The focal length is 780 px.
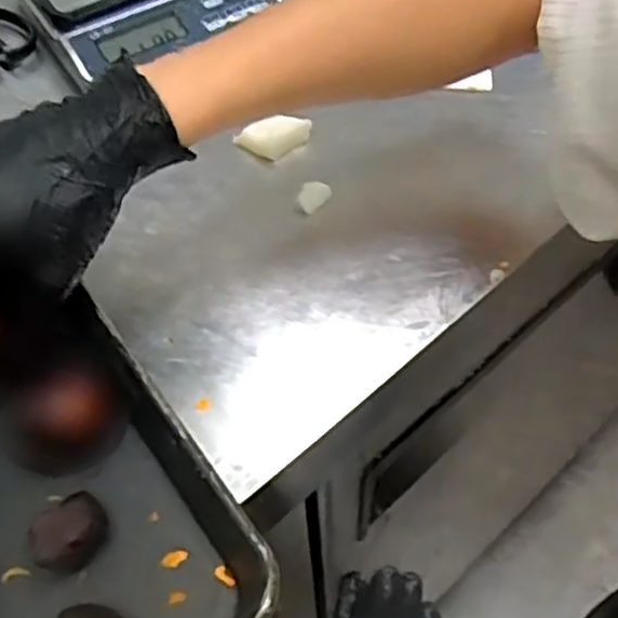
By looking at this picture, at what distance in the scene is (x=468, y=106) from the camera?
1.668ft

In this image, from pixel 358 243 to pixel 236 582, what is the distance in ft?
0.662

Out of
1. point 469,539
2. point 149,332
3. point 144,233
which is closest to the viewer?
point 149,332

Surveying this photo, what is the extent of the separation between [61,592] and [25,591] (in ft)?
0.051

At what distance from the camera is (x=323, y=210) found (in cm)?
45.7

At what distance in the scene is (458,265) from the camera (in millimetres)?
431

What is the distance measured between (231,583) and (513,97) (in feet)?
1.161

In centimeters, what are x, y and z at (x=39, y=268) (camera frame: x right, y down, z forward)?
(-12.2, -1.9, 34.4)

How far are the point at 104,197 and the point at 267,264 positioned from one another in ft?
0.396

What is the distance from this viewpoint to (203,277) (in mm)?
433

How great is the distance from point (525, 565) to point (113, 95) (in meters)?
0.917

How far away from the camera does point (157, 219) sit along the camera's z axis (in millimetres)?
462

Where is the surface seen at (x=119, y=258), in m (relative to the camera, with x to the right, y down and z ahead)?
(-0.109, -0.030, 0.442)

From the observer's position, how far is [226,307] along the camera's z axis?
0.418 m

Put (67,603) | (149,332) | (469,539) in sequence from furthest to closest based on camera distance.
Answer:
(469,539)
(149,332)
(67,603)

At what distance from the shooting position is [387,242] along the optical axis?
44.9 centimetres

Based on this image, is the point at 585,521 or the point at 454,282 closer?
the point at 454,282

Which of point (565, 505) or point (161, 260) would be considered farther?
point (565, 505)

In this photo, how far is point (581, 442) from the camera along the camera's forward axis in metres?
1.174

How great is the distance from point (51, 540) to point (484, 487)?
88.3 centimetres

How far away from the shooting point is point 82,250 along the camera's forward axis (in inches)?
13.61

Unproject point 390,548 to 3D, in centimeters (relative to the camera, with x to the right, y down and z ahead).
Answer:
(10.7, 31.6, 106.4)

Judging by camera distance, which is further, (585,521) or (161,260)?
(585,521)
